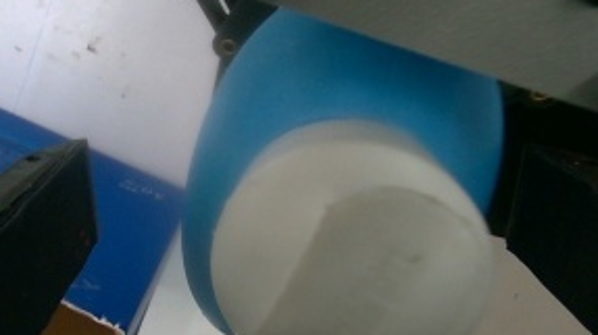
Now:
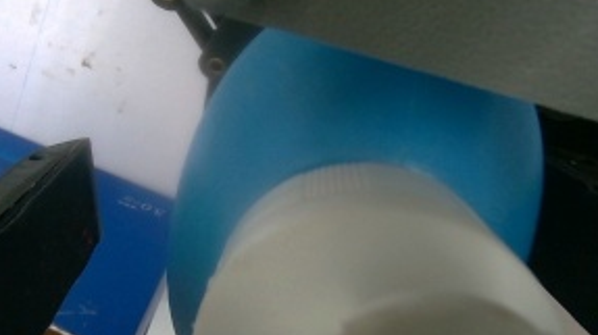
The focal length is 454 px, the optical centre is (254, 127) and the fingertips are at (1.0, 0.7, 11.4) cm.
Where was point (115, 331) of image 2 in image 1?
[118, 305]
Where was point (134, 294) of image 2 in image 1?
[136, 271]
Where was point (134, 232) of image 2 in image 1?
[136, 212]
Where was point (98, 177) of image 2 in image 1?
[98, 165]
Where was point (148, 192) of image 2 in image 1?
[149, 177]
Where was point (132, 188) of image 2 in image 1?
[132, 172]
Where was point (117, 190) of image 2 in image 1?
[118, 174]
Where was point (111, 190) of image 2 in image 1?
[112, 174]
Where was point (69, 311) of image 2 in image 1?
[74, 284]
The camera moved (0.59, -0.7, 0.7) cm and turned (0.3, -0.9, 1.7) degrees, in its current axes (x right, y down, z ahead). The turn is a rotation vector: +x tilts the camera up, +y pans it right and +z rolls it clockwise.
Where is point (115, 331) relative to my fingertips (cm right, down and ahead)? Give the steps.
Same point in image 1: (118, 305)
Lens distortion: small
Corrected for the turn = (118, 305) rotated by (-0.3, 0.9, -1.7) degrees = (131, 311)
Shift in y = 311 - 331 = -20 px
Pixels from centre = 311 - 127 = 184 px
Depth = (focal length · move down - pixels from centre · move ahead) / shift = (454 · (-0.7) - 184 · 0.7) / (-20) = (-317.8 - 128.8) / (-20) = -446.6 / (-20) = 22.3 cm
Right of the camera = (x - centre x) · depth / focal length = (115 - 254) · 22.3 / 454 = -6.8 cm
Down from the camera = (y - centre y) · depth / focal length = (331 - 127) · 22.3 / 454 = 10.0 cm
Offset = (right, down, depth) - fingertips = (-6.8, 10.0, 22.3) - (1.0, 0.7, 11.4) = (-7.8, 9.3, 10.9) cm
Between the fingers? no
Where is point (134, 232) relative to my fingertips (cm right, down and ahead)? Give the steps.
Same point in image 1: (136, 212)
Lens distortion: small, but the shift is too small to rely on once the turn is undone
Depth by eye ≈ 29.7 cm
Right of the camera = (x - centre x) · depth / focal length = (134 - 254) · 29.7 / 454 = -7.9 cm
Down from the camera = (y - centre y) · depth / focal length = (232 - 127) · 29.7 / 454 = 6.9 cm
Offset = (right, down, depth) - fingertips = (-7.9, 6.9, 29.7) - (1.0, 0.7, 11.4) = (-8.9, 6.2, 18.3) cm
Between the fingers? no
